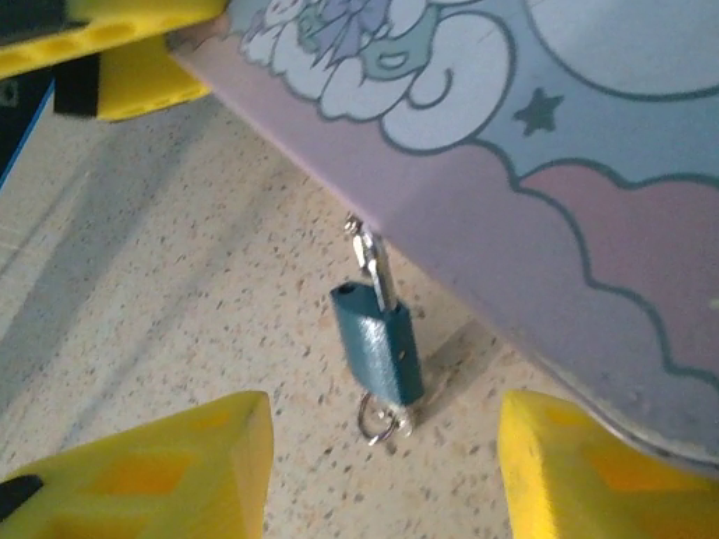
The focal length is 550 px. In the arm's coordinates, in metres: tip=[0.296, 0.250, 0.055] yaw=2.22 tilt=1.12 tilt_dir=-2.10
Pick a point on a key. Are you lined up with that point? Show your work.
Key: at (377, 421)
Where the gripper would land if lowered vertically: (511, 445)
Error right in the picture ≈ -0.039 m
Error up in the picture ≈ 0.010 m
Picture right, in the arm's axes = (cos(yaw), sin(yaw)) = (cos(2.22), sin(2.22)) = (-0.605, 0.797)
Picture up, in the arm's axes = (-sin(yaw), cos(yaw)) = (-0.797, -0.605)
Move = error right × picture right + error up × picture up = -0.039 × (-0.605, 0.797) + 0.010 × (-0.797, -0.605) = (0.016, -0.037) m
Goal = tip + move = (0.296, 0.250) + (0.016, -0.037) = (0.312, 0.213) m
Distance to move = √(0.016² + (-0.037)²) = 0.040 m
Lined up (within 0.02 m)? 0.040 ≥ 0.02, so no
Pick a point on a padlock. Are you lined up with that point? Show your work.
Padlock: at (377, 346)
Where the gripper would land if lowered vertically: (511, 445)
Error right in the picture ≈ -0.018 m
Error up in the picture ≈ 0.020 m
Picture right, in the arm's axes = (cos(yaw), sin(yaw)) = (cos(2.22), sin(2.22)) = (-0.605, 0.797)
Picture up, in the arm's axes = (-sin(yaw), cos(yaw)) = (-0.797, -0.605)
Move = error right × picture right + error up × picture up = -0.018 × (-0.605, 0.797) + 0.020 × (-0.797, -0.605) = (-0.005, -0.026) m
Goal = tip + move = (0.296, 0.250) + (-0.005, -0.026) = (0.291, 0.224) m
Distance to move = √((-0.005)² + (-0.026)²) = 0.026 m
Lined up (within 0.02 m)? 0.026 ≥ 0.02, so no
